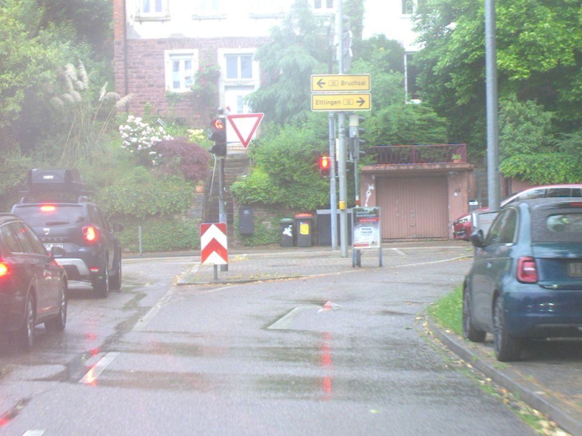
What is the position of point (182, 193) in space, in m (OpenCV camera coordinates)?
(-3.49, -0.77, 51.61)

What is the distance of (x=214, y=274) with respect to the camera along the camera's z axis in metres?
29.8

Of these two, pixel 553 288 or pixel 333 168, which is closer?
pixel 553 288

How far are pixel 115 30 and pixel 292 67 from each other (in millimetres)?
12323

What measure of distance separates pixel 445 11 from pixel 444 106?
401 cm

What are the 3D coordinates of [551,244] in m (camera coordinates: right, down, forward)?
(2.37, 0.24, 14.51)

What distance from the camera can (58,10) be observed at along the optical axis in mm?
64642

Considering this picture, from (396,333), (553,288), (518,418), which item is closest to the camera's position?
(518,418)

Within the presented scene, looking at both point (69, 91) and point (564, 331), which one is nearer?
point (564, 331)

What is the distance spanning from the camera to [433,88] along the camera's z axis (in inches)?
2347

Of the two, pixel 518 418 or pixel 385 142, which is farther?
pixel 385 142

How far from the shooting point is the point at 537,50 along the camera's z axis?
52.5 meters

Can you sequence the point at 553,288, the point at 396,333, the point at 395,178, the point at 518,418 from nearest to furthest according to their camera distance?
the point at 518,418
the point at 553,288
the point at 396,333
the point at 395,178

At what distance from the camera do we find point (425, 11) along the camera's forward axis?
59.7 metres

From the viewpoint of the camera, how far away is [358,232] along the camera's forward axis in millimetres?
37527

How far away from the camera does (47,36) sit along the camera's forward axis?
54163 mm

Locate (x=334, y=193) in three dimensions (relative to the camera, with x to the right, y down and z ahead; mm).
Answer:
(1413, -780, 51767)

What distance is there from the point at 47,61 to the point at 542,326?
39403 millimetres

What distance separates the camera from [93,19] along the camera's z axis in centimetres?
6610

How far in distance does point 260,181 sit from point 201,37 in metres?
9.77

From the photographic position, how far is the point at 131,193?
169ft

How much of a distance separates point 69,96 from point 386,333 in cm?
1946

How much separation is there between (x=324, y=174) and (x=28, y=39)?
34.4 ft
